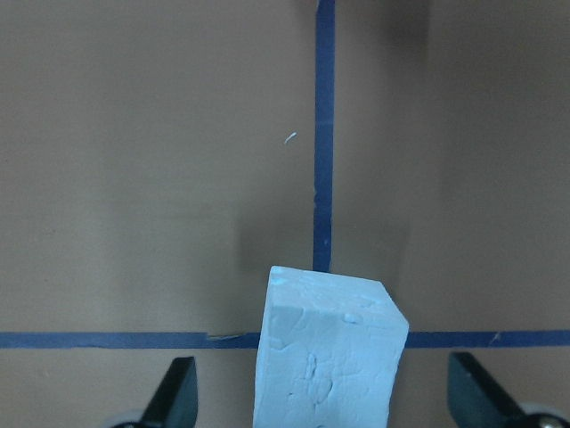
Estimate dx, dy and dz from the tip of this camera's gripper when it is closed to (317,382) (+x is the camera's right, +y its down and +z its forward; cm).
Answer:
(0.0, 1.3, 1.5)

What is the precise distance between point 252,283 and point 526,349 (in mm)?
163

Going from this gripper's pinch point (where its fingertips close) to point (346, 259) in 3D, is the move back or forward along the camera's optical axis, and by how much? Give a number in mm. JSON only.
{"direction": "forward", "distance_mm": 68}

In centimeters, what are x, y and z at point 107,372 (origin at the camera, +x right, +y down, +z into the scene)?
(-10.4, 9.0, 23.8)

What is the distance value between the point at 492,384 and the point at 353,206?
0.390ft

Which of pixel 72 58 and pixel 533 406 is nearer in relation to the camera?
pixel 72 58

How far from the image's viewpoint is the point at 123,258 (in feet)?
0.744

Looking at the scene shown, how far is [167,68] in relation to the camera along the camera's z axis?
0.210 meters

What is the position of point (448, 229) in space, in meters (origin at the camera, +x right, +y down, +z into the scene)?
(0.088, 0.008, 0.226)

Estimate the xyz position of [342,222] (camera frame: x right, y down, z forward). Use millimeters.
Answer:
(30, 4, 225)

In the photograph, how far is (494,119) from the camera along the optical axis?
0.216 metres

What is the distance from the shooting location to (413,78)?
21.2 cm

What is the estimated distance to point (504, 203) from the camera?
0.735ft

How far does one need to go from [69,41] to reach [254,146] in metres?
0.107

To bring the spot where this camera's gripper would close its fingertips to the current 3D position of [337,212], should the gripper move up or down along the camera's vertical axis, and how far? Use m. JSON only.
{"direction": "up", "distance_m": 0.059}

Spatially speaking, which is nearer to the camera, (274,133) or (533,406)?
(274,133)

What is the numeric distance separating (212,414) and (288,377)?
95mm

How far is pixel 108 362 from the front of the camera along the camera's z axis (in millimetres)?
237

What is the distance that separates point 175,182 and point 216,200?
0.94 inches

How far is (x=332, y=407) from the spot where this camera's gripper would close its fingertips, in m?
0.031

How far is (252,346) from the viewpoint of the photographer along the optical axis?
236 mm

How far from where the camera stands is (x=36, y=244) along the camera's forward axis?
22.5 centimetres

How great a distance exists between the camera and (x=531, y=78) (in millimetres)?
213

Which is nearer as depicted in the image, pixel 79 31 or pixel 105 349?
pixel 79 31

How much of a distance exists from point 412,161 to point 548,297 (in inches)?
4.38
